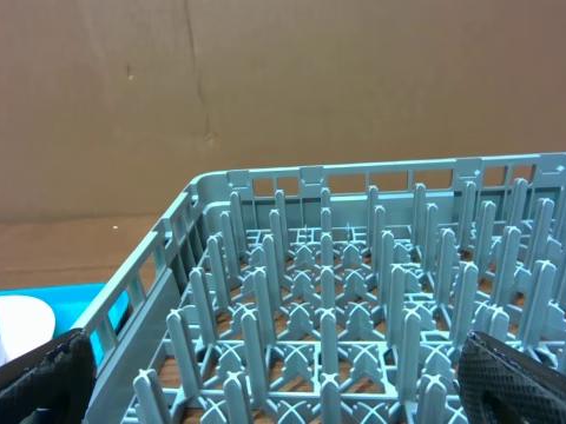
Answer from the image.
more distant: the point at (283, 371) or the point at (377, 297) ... The point at (377, 297)
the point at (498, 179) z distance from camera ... 46.1 cm
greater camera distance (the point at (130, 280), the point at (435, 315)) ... The point at (435, 315)
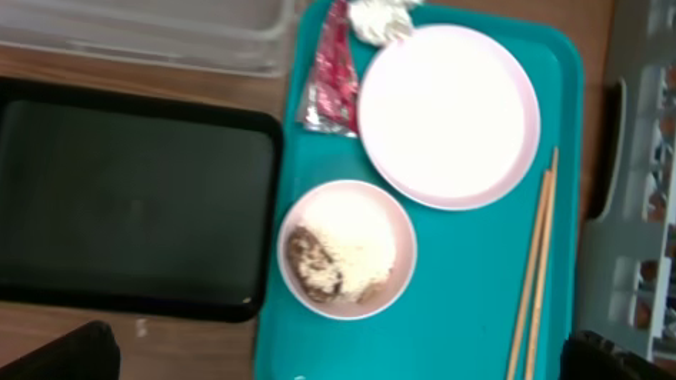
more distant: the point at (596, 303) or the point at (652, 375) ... The point at (596, 303)
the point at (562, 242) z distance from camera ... 47.3 cm
